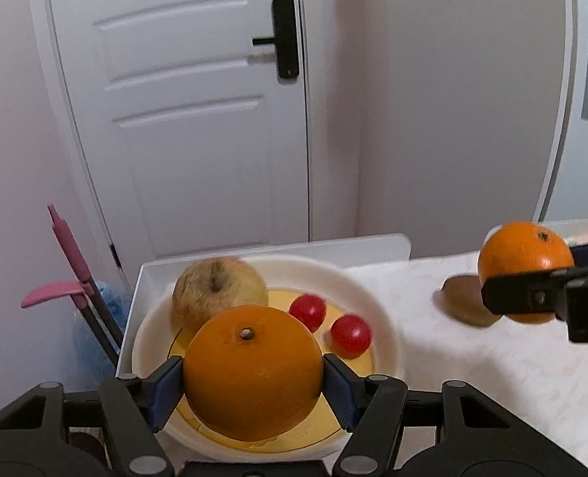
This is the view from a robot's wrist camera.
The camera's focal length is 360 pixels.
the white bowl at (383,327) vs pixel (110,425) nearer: pixel (110,425)
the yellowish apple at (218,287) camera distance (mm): 249
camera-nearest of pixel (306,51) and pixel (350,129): pixel (306,51)
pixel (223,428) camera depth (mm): 118
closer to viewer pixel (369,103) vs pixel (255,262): pixel (255,262)
